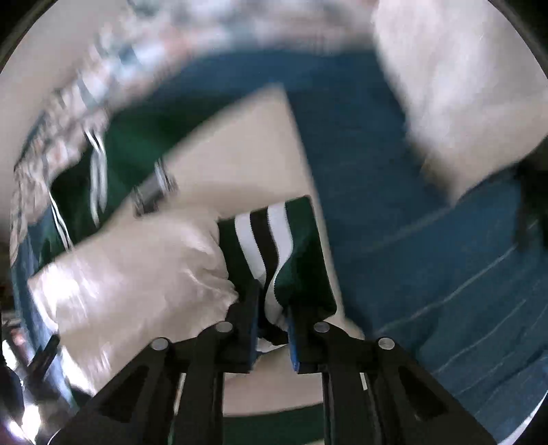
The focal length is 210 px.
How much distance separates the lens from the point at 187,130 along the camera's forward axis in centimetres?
20.0

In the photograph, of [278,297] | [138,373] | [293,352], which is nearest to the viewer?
[138,373]

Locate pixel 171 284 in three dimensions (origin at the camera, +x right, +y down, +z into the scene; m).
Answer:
(-0.069, 0.033, 0.119)

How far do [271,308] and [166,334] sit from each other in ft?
0.250

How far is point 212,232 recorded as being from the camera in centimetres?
12.9

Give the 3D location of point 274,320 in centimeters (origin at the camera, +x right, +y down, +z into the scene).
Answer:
(-0.2, 4.8, 10.8)

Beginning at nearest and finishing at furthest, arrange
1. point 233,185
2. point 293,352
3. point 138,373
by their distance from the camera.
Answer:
point 138,373 < point 293,352 < point 233,185

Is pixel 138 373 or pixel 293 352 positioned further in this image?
pixel 293 352

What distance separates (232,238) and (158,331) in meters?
0.083

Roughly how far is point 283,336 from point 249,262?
48mm

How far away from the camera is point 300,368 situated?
64 millimetres

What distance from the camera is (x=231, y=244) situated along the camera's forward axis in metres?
0.128

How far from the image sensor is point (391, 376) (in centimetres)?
5.0

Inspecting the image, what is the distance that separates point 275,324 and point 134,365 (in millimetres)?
77

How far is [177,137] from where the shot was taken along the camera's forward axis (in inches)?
7.91

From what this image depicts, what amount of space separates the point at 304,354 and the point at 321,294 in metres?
0.044

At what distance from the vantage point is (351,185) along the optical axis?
0.166m

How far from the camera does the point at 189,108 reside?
0.672 feet

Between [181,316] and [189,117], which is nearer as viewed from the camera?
[181,316]

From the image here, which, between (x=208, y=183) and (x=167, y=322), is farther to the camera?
(x=208, y=183)

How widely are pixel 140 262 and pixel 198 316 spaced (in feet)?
0.185

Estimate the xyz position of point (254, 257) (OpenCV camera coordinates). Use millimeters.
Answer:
(-14, 14, 121)

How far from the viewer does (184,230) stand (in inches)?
4.98
